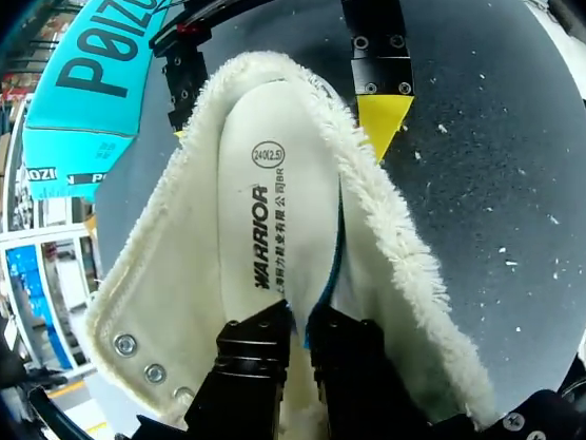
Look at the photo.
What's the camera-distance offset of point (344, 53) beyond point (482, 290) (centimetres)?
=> 2.1cm farther.
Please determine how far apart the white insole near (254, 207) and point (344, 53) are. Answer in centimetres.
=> approx 9.9cm
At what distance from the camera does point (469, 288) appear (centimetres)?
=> It's roughly 7.9cm from the lens.
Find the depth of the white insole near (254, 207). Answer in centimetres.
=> 9.7cm, roughly.
